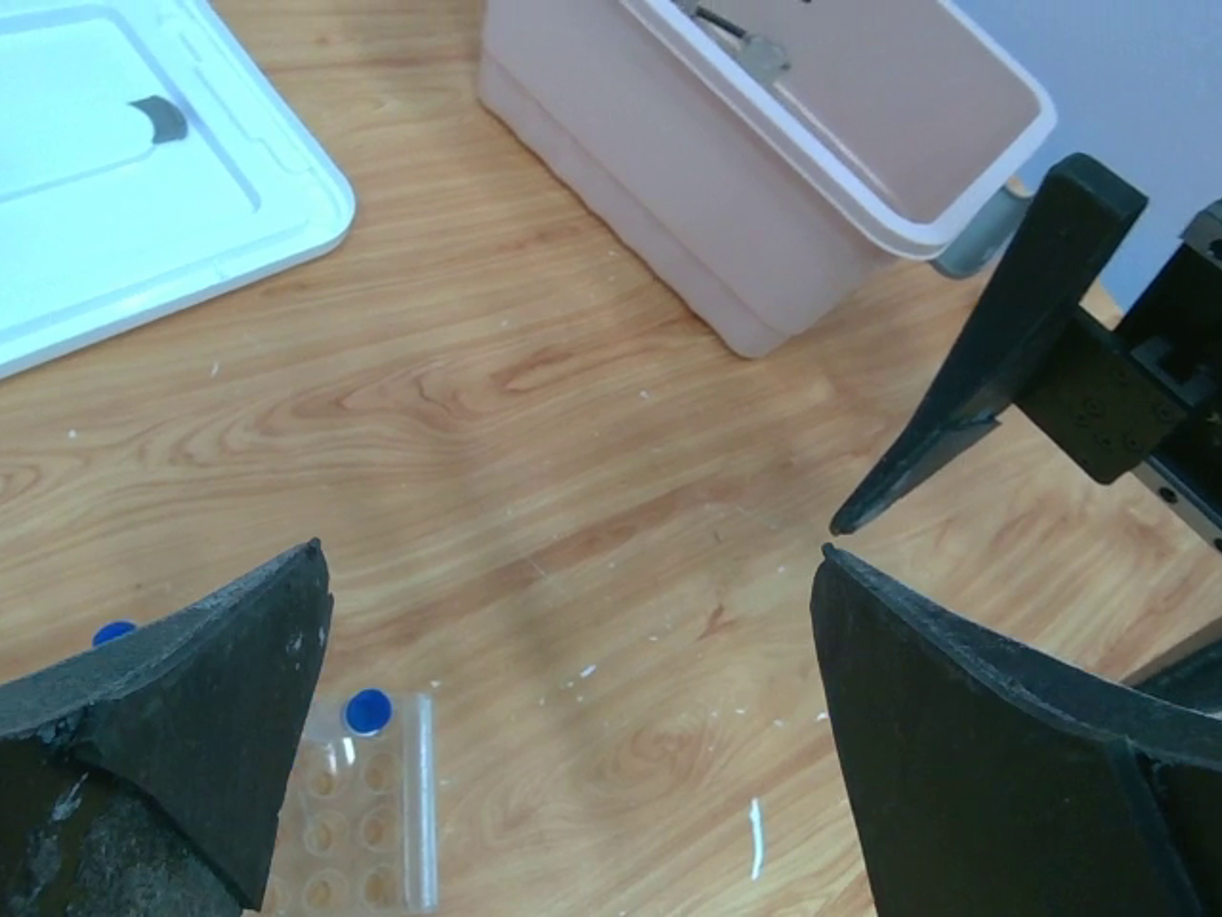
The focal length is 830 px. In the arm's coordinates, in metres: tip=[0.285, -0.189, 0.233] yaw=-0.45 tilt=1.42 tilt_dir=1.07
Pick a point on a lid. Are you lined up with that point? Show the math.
Lid: pixel (44, 170)
Where the gripper would land if lowered straight down: (384, 765)
Gap right in the picture: about -0.194 m
Gap up in the picture: about 0.250 m
Picture right, in the arm's axes = (cos(yaw), sin(yaw)) = (cos(-0.45), sin(-0.45)) = (0.900, -0.435)
Picture up, in the arm's axes = (-sin(yaw), cos(yaw)) = (0.435, 0.900)
Move = gap right * picture right + gap up * picture up = -0.194 * (0.900, -0.435) + 0.250 * (0.435, 0.900) = (-0.066, 0.309) m
New position = tip + move = (0.285, -0.189) + (-0.066, 0.309) = (0.219, 0.120) m
Distance to move = sqrt((-0.066)^2 + 0.309^2) = 0.316 m
Lined up (within 0.02 m)? 0.316 >= 0.02, so no
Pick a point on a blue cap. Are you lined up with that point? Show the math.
Blue cap: pixel (371, 705)
Where the gripper would land if lowered straight down: (384, 765)
Gap right in the picture: about -0.018 m
Gap up in the picture: about 0.002 m
Picture right, in the arm's axes = (cos(yaw), sin(yaw)) = (cos(-0.45), sin(-0.45)) = (0.900, -0.435)
Picture up, in the arm's axes = (-sin(yaw), cos(yaw)) = (0.435, 0.900)
Move = gap right * picture right + gap up * picture up = -0.018 * (0.900, -0.435) + 0.002 * (0.435, 0.900) = (-0.015, 0.010) m
New position = tip + move = (0.285, -0.189) + (-0.015, 0.010) = (0.270, -0.179) m
Distance to move = sqrt((-0.015)^2 + 0.010^2) = 0.018 m
Lined up (within 0.02 m)? 0.018 < 0.02, so yes
